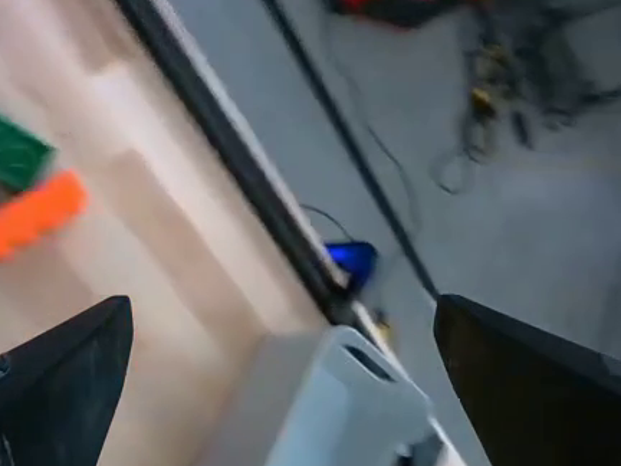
[request] The distance from the gripper fingertips to the grey bin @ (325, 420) is what?
[reply] 335 millimeters
[request] how much to nudge the hand left or right for the orange block
[reply] 128 millimeters to the left
[request] What forward distance along the gripper's pointing direction separates the fingertips from the orange block?
[reply] 161 millimeters
